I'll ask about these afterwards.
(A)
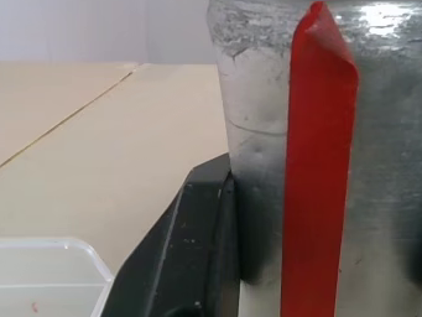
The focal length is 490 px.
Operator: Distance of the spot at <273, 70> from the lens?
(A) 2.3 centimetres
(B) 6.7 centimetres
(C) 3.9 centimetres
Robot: (B)
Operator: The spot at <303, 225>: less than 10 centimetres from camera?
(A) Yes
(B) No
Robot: (A)
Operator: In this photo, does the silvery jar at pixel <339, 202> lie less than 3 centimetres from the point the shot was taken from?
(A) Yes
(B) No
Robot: (B)
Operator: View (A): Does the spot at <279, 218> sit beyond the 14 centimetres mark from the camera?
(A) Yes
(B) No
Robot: (B)
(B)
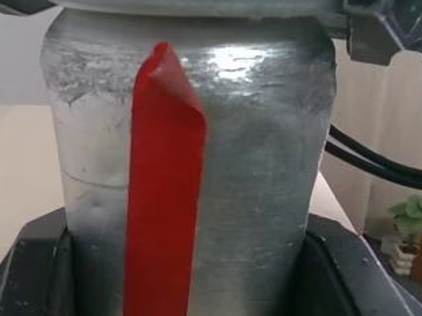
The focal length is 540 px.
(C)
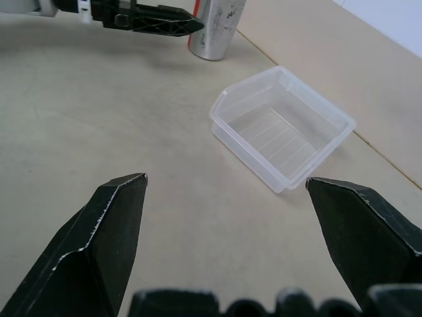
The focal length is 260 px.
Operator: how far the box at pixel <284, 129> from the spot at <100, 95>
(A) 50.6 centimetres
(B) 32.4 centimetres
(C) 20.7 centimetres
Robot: (C)
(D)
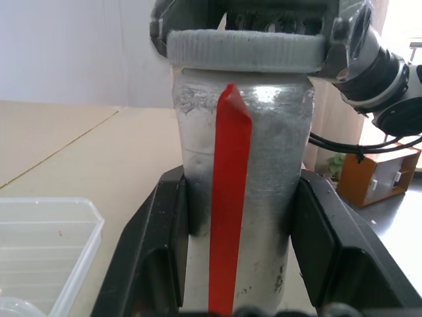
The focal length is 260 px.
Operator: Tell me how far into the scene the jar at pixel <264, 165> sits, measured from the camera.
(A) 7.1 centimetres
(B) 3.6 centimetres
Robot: (A)
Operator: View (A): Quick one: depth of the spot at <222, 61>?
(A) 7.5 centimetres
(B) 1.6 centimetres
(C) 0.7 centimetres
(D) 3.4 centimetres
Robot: (A)
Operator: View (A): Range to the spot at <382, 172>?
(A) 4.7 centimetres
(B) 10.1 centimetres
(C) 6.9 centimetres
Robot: (C)
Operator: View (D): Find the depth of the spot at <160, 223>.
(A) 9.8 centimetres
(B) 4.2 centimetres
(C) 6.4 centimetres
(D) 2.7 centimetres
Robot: (C)
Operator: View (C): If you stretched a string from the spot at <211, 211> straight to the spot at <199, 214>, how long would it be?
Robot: 1.2 centimetres.
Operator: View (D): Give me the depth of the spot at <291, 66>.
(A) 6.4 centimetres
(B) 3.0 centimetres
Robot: (A)
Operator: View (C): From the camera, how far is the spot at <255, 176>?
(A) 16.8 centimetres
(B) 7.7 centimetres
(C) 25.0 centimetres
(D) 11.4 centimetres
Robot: (C)
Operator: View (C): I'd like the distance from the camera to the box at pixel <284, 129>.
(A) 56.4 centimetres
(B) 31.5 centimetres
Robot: (B)
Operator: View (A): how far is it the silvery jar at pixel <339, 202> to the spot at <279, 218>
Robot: 1.2 centimetres.
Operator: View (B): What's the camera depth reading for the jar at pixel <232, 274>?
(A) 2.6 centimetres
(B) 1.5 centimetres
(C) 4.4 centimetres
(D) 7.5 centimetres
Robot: (D)
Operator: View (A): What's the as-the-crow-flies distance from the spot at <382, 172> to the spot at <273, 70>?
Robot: 2.2 centimetres.
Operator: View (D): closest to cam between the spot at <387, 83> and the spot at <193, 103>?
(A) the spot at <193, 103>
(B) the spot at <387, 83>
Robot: (A)
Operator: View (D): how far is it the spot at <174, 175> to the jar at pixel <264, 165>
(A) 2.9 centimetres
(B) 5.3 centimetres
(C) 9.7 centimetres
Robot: (A)
